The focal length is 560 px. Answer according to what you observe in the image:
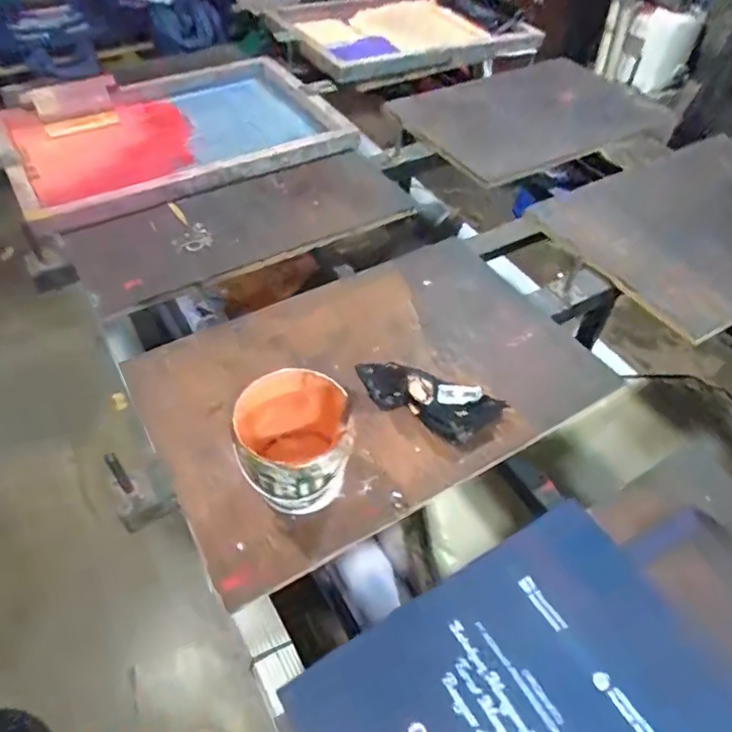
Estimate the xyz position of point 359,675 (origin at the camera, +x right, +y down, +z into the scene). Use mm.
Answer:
(-6, 298, 545)

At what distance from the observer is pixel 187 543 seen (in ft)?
4.53

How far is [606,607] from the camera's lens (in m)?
0.59

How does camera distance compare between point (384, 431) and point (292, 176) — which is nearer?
point (384, 431)

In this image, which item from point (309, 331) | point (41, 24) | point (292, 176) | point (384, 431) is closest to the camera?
point (384, 431)

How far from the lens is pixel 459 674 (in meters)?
0.55

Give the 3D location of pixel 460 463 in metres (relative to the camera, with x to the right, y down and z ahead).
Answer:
(0.119, 0.122, 0.710)

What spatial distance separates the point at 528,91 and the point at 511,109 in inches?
2.57

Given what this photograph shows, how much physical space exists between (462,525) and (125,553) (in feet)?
2.66

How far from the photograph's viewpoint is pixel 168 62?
5.013ft

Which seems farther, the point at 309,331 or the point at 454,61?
the point at 454,61

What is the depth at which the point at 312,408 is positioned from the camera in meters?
0.68

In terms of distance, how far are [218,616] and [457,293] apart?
99.0 cm

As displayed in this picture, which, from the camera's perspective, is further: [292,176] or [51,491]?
[51,491]

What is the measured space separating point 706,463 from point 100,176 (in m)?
1.21

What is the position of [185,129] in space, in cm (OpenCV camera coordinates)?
(-39.3, -51.3, 122.3)

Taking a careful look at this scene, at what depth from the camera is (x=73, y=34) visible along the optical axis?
1.66 meters

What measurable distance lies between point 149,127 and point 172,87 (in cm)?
24.0

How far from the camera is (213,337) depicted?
807mm

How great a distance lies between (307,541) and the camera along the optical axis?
0.62m

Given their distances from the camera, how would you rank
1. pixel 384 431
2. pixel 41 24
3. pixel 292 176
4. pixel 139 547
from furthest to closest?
pixel 41 24
pixel 139 547
pixel 292 176
pixel 384 431

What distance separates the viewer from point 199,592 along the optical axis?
1.36 m

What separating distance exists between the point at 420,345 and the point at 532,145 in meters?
1.13
